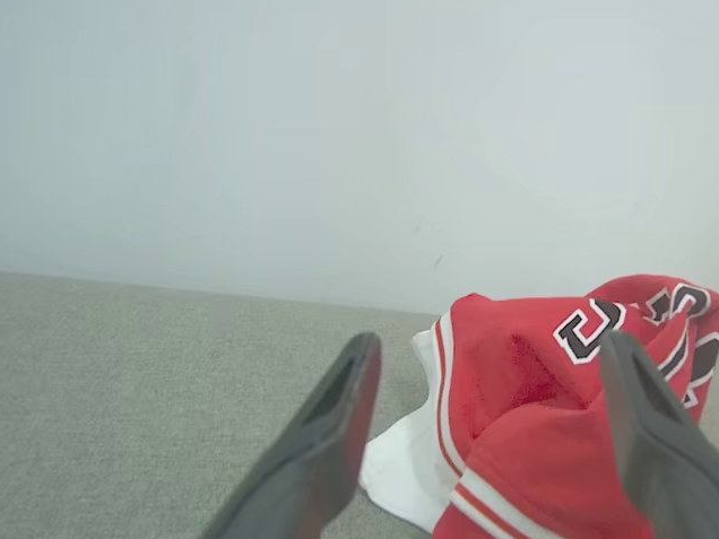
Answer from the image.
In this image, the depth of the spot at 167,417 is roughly 29.9cm.
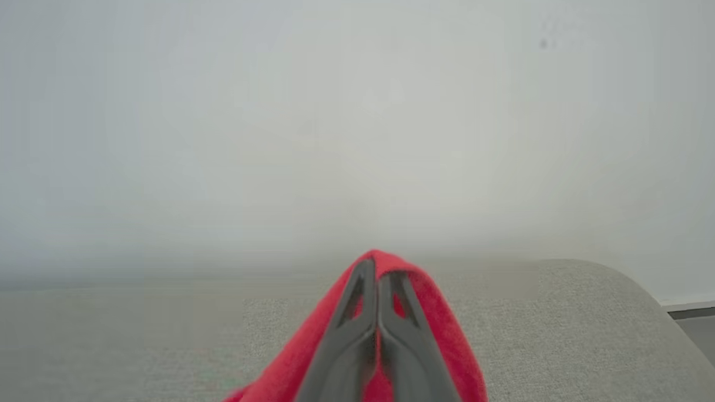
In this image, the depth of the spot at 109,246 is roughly 52.2cm.
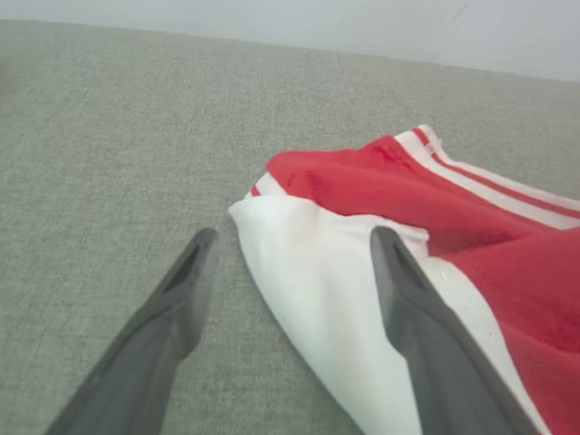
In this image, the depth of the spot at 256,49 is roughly 28.9cm.
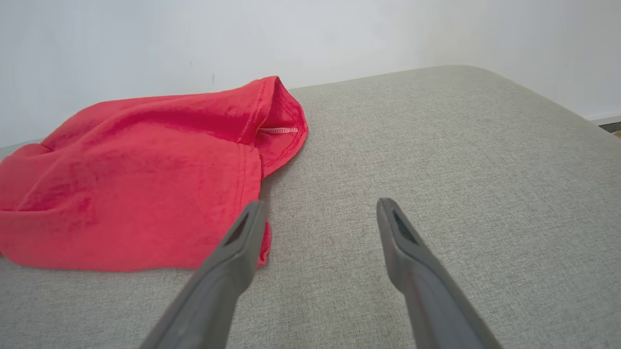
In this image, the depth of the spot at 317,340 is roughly 15.0cm.
